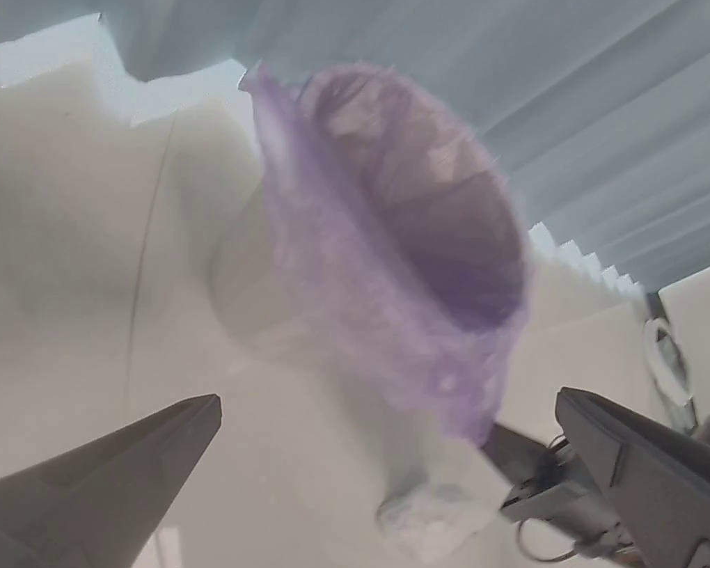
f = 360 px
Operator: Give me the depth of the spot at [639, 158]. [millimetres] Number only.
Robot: 584
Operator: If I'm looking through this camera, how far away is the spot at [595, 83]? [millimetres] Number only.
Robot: 454
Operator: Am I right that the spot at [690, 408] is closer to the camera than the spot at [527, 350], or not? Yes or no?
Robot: no
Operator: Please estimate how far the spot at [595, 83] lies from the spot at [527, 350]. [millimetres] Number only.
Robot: 530
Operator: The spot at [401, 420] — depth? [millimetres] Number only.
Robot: 468
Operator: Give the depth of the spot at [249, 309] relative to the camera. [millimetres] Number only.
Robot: 342
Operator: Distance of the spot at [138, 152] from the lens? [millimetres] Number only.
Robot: 384
